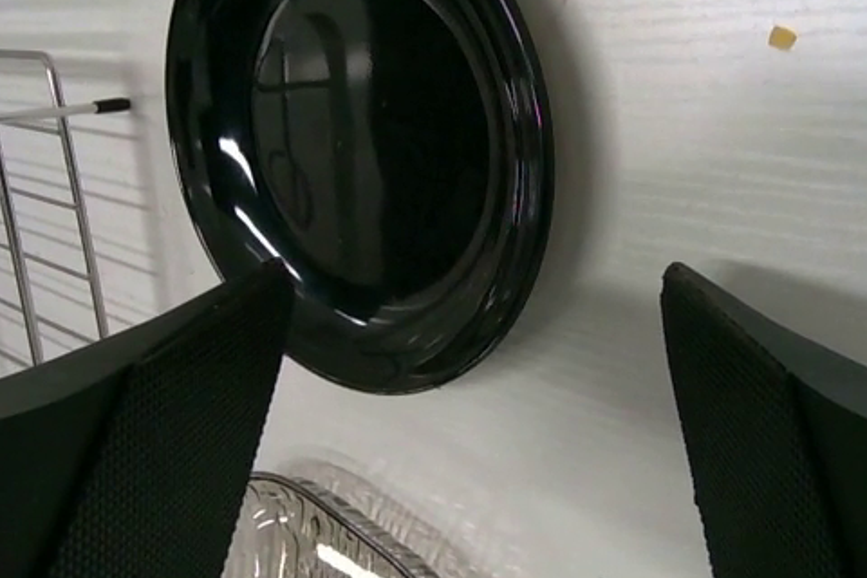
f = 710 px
Input: The black plate at column 362, row 123: left or right of the hand?
Output: left
Input: Teleop check — nudging the hand 100 millimeters forward, would it still be short of the black plate at column 362, row 123? Yes or no?
Output: no
